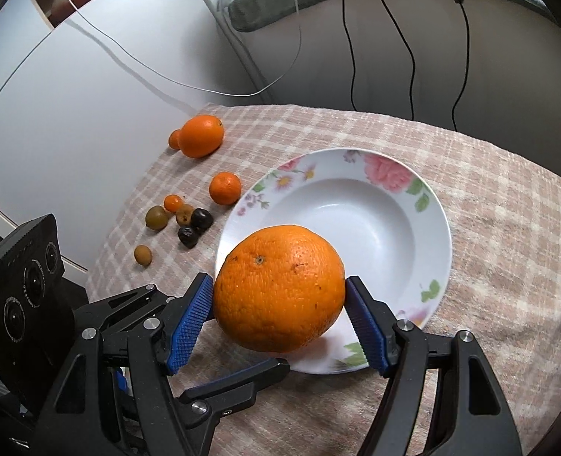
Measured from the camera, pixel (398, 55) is 25 cm away.
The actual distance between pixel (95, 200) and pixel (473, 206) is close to 58 cm.
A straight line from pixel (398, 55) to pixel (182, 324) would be 41 cm long.
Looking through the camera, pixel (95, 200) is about 35 cm away.
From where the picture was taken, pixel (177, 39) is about 32 cm away.
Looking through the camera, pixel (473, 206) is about 15 cm away.
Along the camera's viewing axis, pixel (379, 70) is 29 cm out.
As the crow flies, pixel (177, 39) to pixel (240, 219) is 45 cm.
